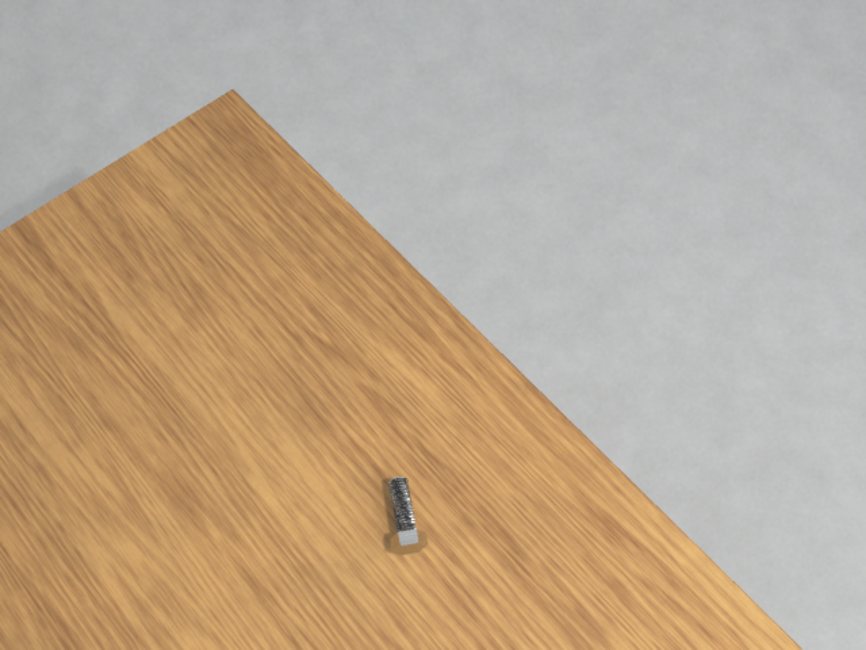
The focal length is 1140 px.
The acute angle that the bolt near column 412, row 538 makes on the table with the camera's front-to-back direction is 8 degrees.
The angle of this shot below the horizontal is 59 degrees.
